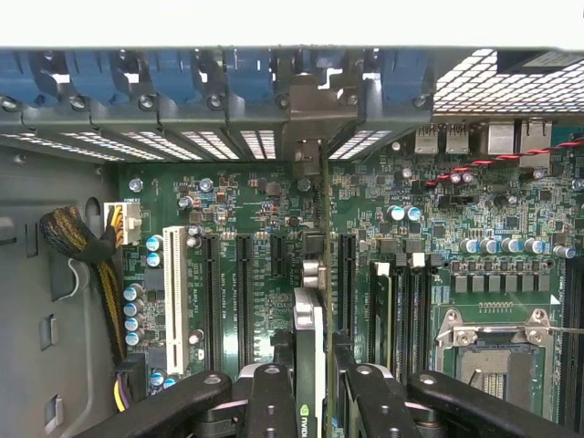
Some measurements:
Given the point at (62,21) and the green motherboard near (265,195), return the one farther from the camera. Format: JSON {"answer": "green motherboard near (265,195)"}
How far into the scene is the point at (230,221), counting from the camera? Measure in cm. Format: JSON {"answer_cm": 21.7}
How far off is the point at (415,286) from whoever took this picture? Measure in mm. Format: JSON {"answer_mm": 220}
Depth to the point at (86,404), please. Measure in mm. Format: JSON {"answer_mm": 189}
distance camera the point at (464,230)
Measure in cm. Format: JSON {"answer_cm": 22.1}
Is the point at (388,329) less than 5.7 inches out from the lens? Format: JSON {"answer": false}
